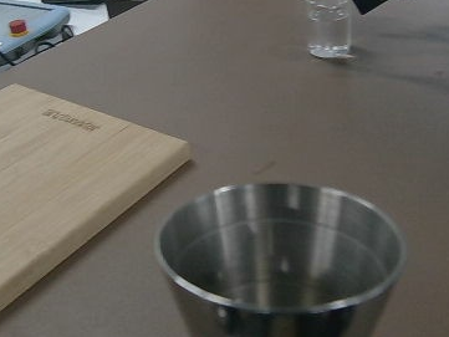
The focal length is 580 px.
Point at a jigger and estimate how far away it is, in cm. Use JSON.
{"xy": [284, 271], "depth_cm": 13.7}
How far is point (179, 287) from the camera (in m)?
0.107
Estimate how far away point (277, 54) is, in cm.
62.6
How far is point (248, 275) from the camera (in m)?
0.135
